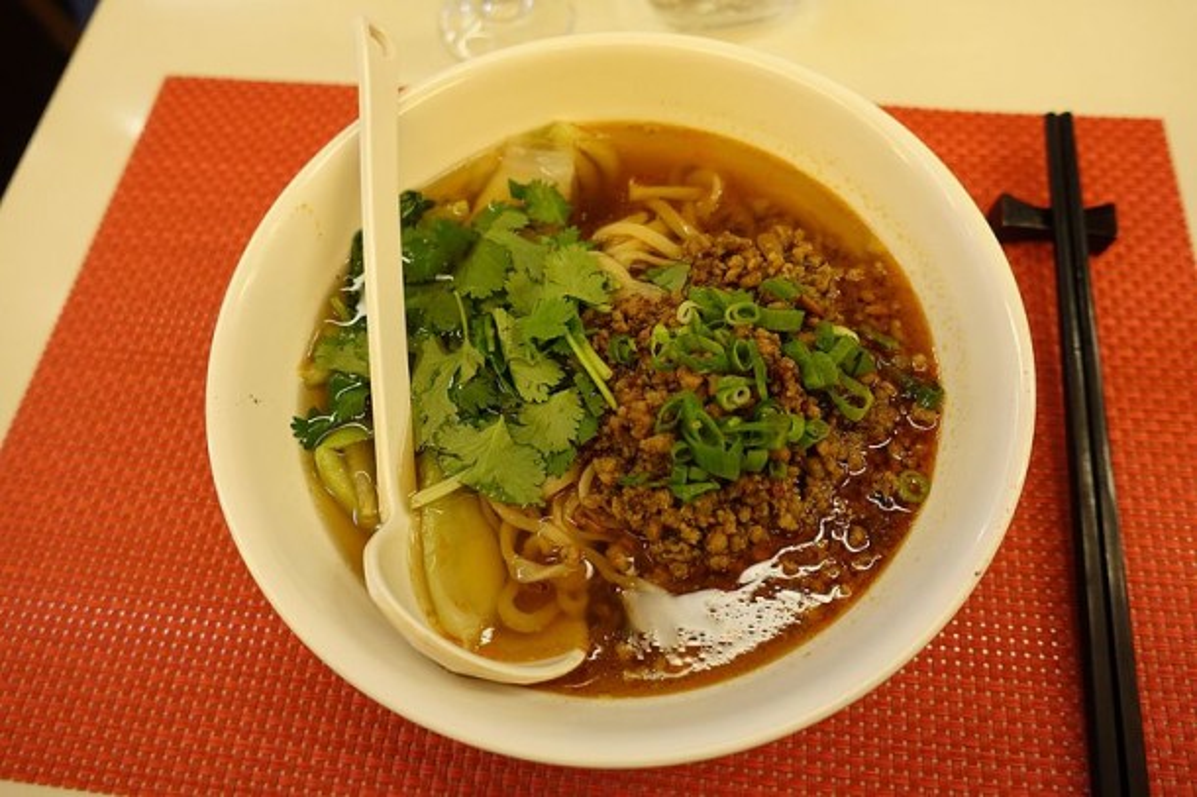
Straight-line distance, the white plastic spoon at pixel (x=399, y=383) to the spot at (x=583, y=307)? [cm]

5.6

the noodle soup at pixel (x=640, y=401) vs the spot at (x=411, y=16), which is further away

spot at (x=411, y=16)

Distance to the spot at (x=966, y=16) exceeds distance to the spot at (x=275, y=684) by how much? [cm]

10.7

Depth of the white plastic spoon at pixel (x=399, y=383) from the viewer? [cm]

30.6

the depth at the spot at (x=583, y=307)? [cm]

32.3

